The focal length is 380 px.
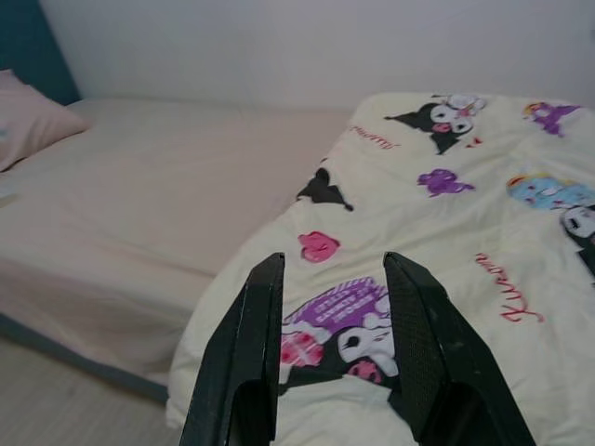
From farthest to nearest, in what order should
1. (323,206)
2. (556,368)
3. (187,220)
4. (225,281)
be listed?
(187,220) > (323,206) > (225,281) > (556,368)

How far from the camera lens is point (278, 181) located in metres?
0.93

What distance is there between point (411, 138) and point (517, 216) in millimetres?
338

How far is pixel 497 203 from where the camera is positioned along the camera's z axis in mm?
677

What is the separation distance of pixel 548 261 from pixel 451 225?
0.15m

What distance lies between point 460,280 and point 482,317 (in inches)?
2.41

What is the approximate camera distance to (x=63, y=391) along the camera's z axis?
1011 millimetres

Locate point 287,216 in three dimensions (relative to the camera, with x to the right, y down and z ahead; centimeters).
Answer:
(-1.8, -0.4, 70.3)

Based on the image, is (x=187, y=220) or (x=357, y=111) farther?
(x=357, y=111)

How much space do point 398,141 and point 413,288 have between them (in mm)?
865

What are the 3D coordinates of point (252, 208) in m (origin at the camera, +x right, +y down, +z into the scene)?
(-0.101, -0.021, 0.851)

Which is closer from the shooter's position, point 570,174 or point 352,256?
point 352,256

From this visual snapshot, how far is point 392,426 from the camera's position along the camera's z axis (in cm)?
41.8

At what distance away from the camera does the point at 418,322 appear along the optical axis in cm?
8.3

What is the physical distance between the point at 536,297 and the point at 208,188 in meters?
0.72

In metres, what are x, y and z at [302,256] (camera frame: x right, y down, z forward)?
(0.008, 0.062, 0.600)

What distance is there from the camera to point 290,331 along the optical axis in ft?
1.69

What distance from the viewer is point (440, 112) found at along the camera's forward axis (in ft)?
3.15

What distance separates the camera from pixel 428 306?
0.269 ft

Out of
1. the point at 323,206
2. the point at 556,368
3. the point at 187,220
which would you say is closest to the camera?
the point at 556,368

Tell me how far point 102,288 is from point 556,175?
0.93 meters

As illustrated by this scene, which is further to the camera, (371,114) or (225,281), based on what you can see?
(371,114)

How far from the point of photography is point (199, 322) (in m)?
0.54
